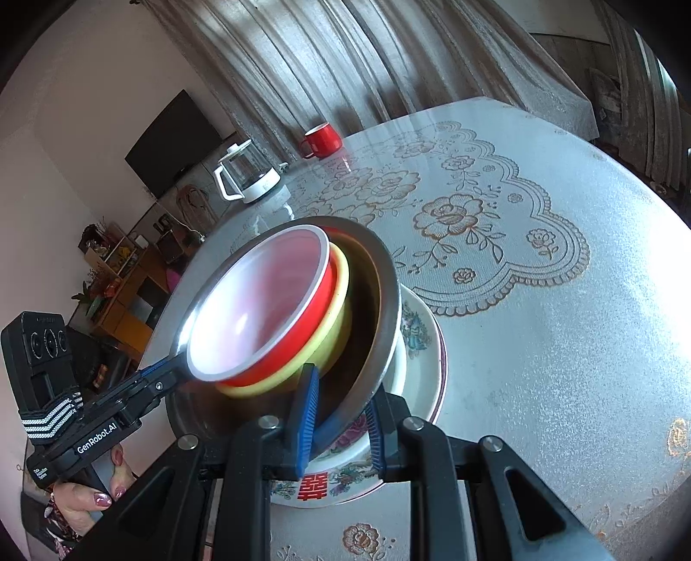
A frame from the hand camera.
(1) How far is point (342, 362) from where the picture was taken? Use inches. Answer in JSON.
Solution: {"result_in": 5.3}
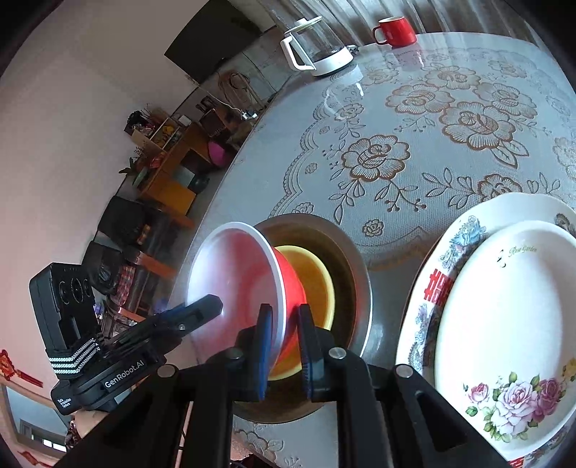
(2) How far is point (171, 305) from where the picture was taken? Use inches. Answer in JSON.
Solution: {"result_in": 14.8}
